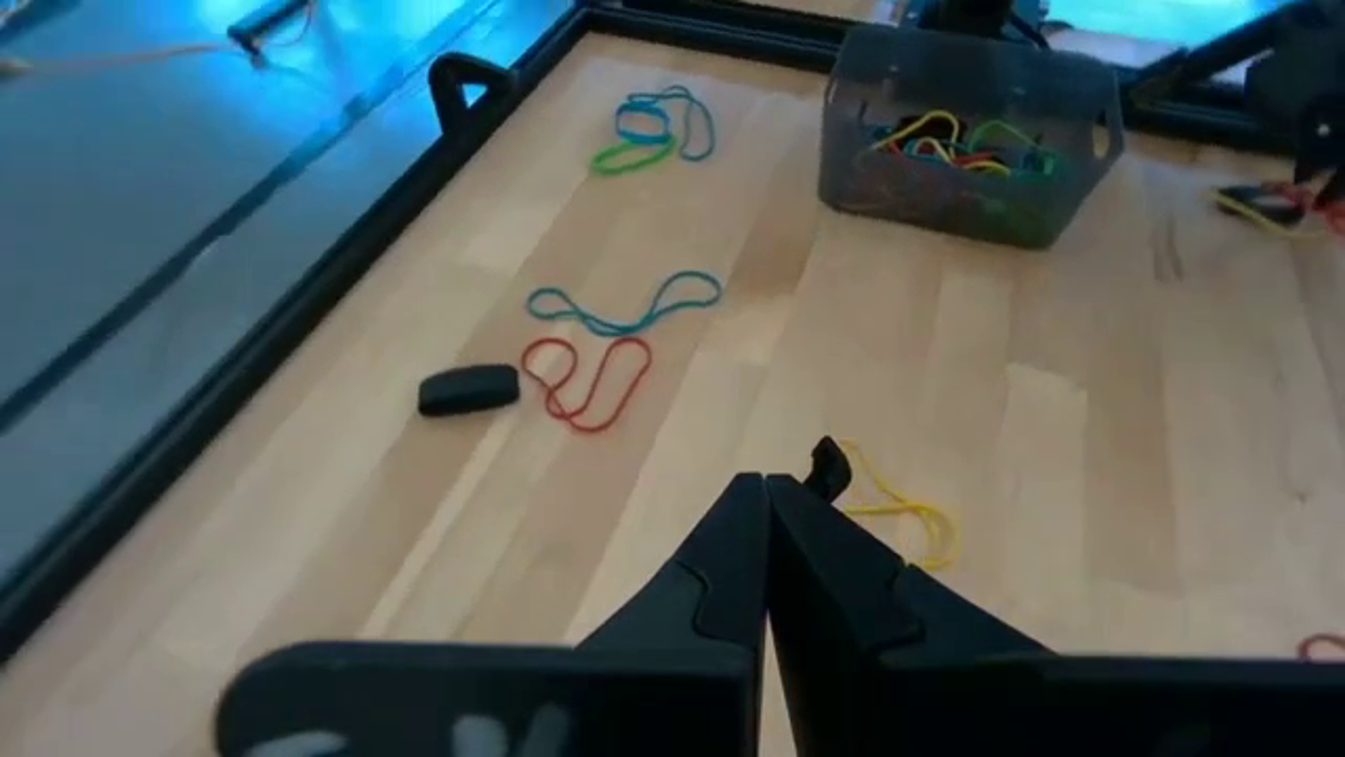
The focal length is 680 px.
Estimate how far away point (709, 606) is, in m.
0.064
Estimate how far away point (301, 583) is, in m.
0.338
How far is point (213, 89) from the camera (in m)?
2.260
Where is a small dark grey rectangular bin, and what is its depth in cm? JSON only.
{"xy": [913, 72], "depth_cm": 54.4}
